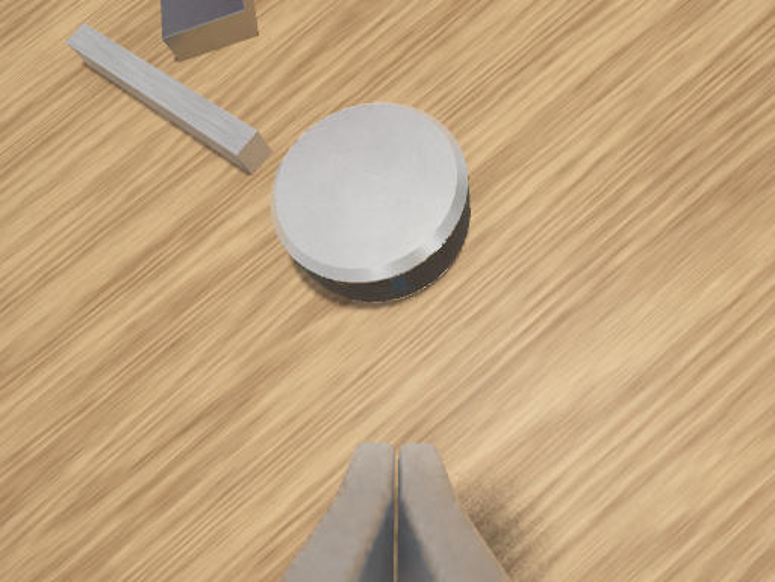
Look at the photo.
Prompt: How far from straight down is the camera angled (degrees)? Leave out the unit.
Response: 22

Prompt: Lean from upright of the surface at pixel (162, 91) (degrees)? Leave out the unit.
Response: 90

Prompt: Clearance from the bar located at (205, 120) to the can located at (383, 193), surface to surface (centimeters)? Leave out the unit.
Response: 3.2

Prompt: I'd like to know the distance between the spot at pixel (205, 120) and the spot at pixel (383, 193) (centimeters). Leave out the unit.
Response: 11.7

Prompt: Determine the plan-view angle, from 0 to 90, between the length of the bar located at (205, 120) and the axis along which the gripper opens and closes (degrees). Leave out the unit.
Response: 37

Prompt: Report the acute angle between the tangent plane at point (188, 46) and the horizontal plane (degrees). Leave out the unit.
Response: 90

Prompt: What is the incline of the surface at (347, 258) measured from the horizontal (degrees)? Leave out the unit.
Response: 0

